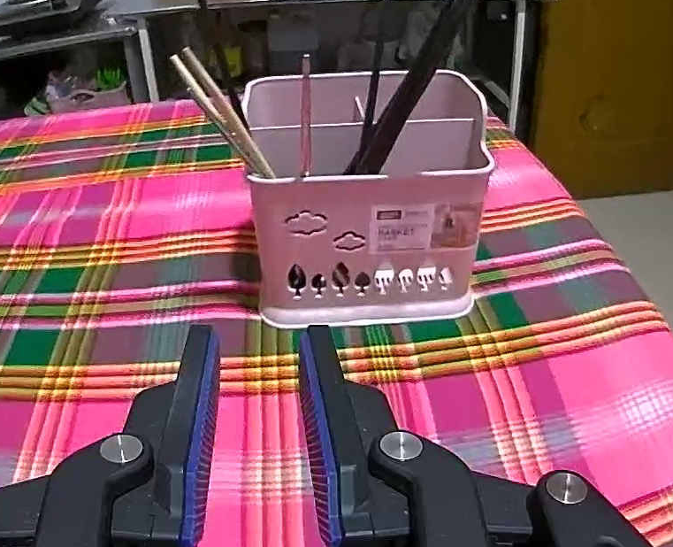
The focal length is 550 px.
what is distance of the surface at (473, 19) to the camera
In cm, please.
about 160.7 cm
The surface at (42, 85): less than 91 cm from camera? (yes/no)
no
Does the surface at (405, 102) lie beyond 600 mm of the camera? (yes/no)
no
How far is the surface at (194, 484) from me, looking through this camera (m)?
about 0.077 m
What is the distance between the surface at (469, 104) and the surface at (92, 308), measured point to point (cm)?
about 30.4 cm
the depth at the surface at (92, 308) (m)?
about 0.375 m
